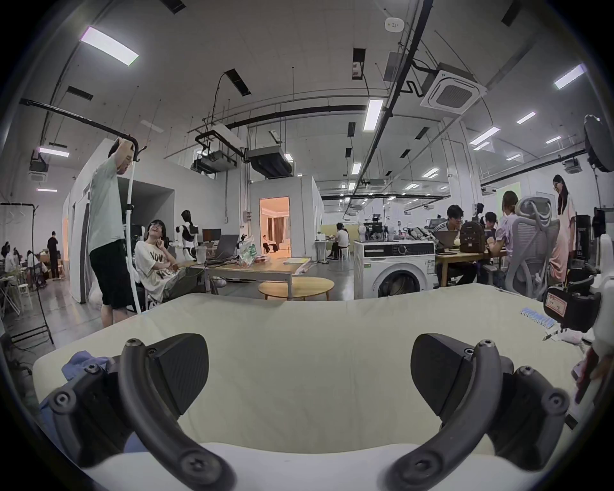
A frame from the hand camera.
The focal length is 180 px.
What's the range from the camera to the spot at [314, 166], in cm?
773.5 centimeters
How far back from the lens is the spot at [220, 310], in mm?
797 millimeters
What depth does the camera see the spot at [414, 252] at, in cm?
119.0 centimeters
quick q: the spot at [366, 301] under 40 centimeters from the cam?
no
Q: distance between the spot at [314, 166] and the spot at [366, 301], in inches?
309.7 inches
